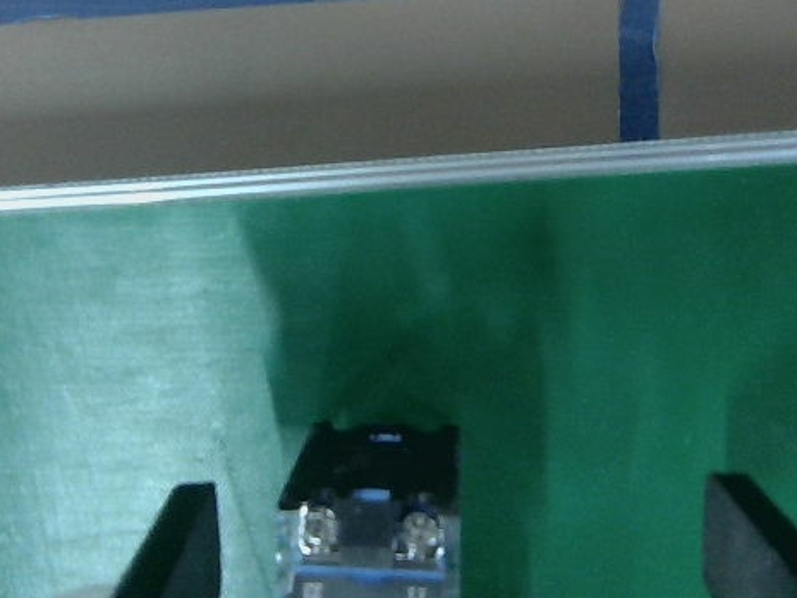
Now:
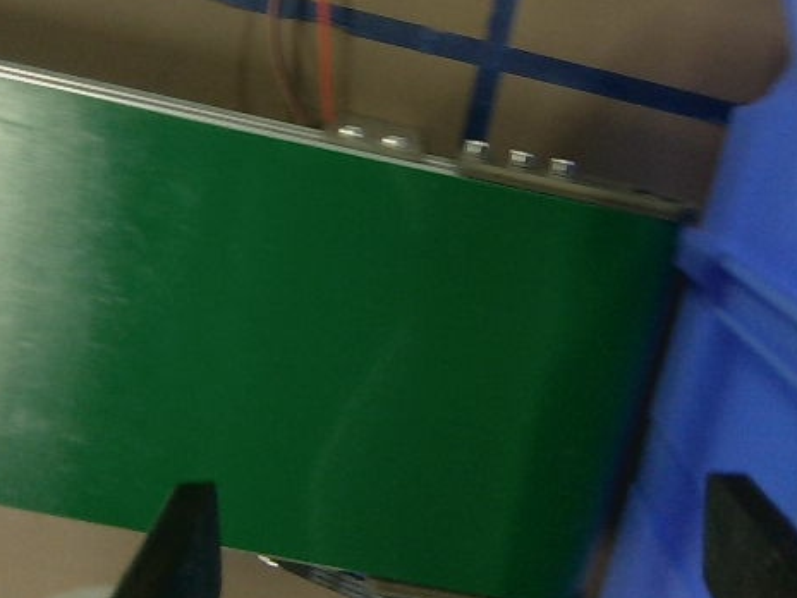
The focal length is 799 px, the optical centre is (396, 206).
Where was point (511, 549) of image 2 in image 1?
out of view
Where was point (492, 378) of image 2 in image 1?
out of view
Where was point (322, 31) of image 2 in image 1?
out of view
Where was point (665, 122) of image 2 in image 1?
out of view
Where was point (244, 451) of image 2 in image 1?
out of view
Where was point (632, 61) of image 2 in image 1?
out of view
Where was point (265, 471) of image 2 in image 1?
out of view
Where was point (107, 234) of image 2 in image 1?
out of view
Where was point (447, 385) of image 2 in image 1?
out of view
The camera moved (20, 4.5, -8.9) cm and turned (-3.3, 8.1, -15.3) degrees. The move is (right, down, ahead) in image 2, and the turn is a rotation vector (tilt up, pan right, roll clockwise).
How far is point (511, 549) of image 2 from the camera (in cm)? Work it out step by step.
Same point in image 1: out of view, so can't triangulate
Depth by eye: about 27.5 cm
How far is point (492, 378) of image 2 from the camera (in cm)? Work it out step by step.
Same point in image 1: out of view, so can't triangulate
Depth by eye: about 26.2 cm
